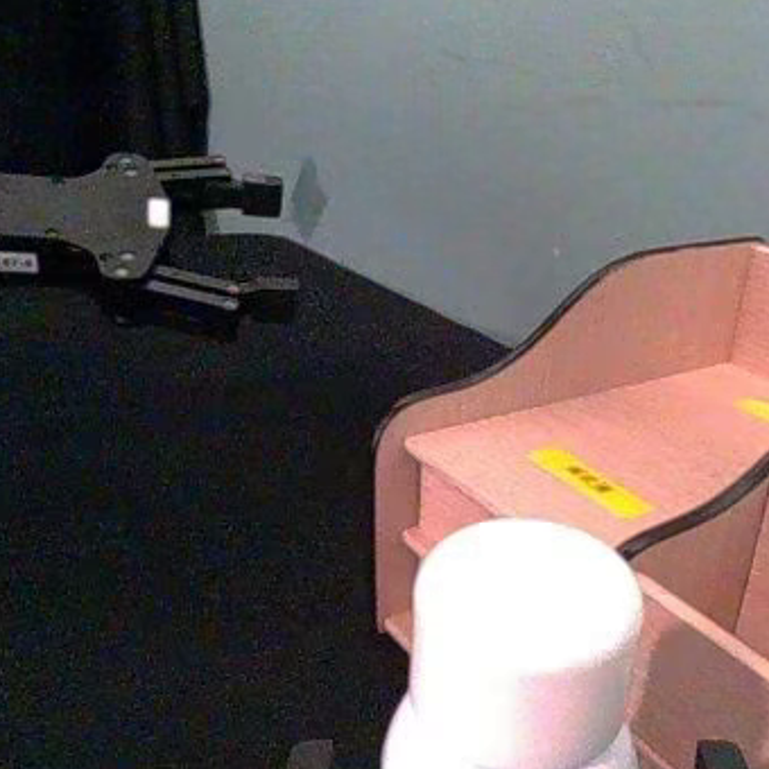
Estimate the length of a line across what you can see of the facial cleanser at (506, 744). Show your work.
Actual span ≈ 4.3 cm
Endpoints: (386, 741), (634, 748)
Span in pixels = sqrt((634 - 386)^2 + (748 - 741)^2) = 248 px
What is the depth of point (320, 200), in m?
0.83
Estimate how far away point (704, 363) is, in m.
0.40
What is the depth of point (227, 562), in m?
0.39
